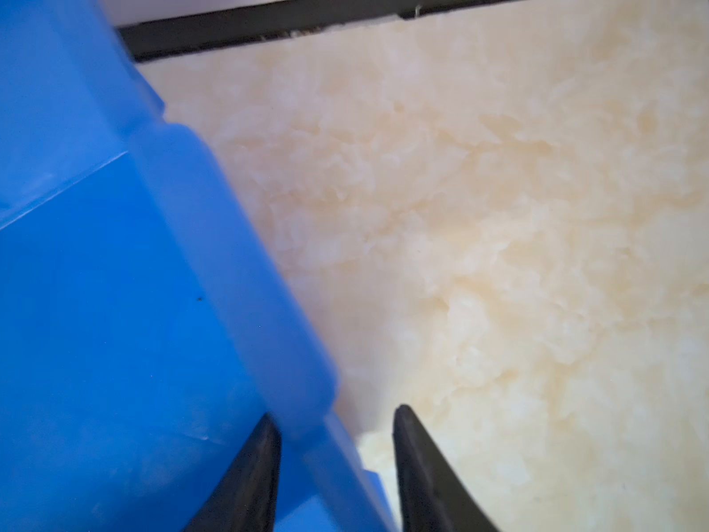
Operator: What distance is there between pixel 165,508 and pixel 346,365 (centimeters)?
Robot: 12.2cm.
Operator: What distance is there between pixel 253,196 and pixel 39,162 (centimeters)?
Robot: 10.7cm.
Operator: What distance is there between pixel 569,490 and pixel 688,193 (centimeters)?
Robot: 19.5cm.
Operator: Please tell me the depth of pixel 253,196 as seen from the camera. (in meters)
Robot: 0.179m.
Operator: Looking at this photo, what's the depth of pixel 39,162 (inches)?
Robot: 5.6in.
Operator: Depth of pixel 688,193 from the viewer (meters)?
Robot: 0.210m.
